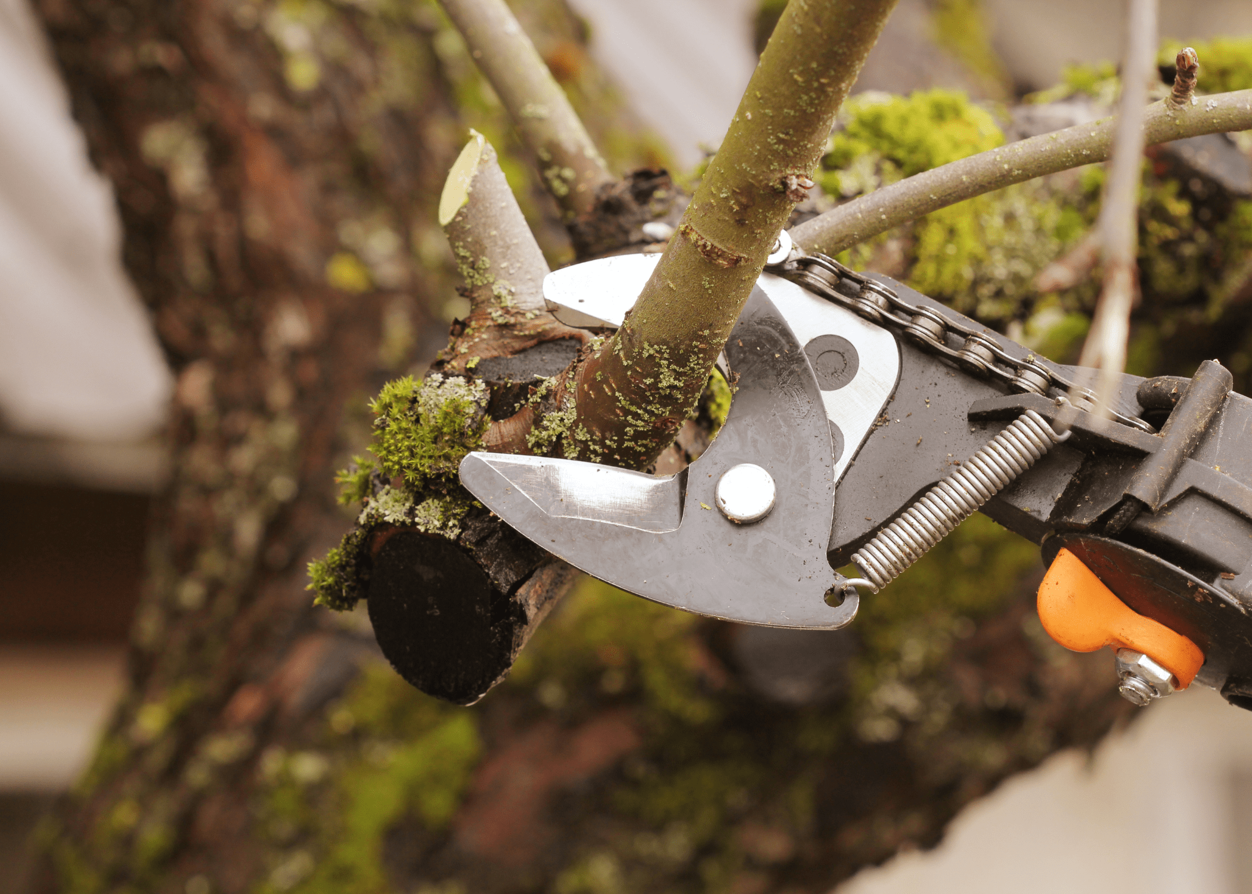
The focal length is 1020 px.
Question: What is the longest dimension of the coil spring near column 954, row 500? In millimetres, please.
Answer: I make the coil spring near column 954, row 500 about 54 millimetres.

Question: open gripper how much for the coil spring near column 954, row 500? In millimetres, please.
Answer: About 9 millimetres, judging by the image.

Question: Range to the orange grip? In millimetres, please.
Answer: Roughly 224 millimetres.

